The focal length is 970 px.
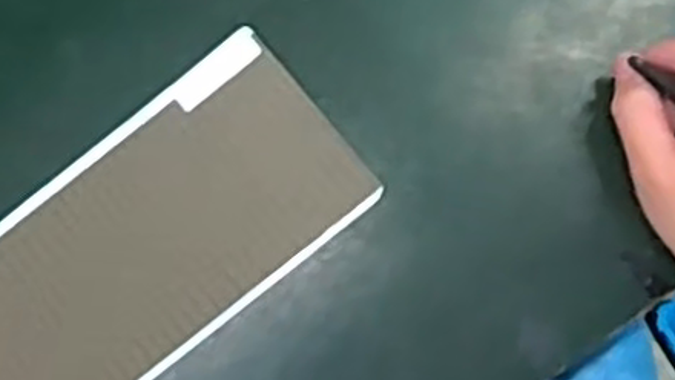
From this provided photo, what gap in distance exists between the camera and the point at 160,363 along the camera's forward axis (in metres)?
0.468

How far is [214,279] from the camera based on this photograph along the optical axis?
477 millimetres

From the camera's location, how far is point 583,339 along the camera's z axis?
480 mm

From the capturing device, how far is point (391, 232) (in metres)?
0.480

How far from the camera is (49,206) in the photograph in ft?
1.575

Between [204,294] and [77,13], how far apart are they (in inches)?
6.08

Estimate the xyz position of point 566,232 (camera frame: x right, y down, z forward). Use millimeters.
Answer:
(106, 20, 484)

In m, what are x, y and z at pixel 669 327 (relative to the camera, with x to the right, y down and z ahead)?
(0.151, 0.064, 0.479)

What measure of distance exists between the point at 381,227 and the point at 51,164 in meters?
0.168

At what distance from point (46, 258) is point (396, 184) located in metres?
0.177

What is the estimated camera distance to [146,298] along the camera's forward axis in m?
0.474

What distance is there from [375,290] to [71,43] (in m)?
0.194

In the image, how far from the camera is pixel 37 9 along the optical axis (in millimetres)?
474

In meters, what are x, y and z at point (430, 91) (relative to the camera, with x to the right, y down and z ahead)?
(0.043, -0.048, 0.486)

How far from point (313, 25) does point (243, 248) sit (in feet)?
0.385

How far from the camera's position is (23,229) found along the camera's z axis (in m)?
0.478

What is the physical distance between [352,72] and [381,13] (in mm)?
32

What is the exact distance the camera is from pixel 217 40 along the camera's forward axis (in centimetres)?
49.1
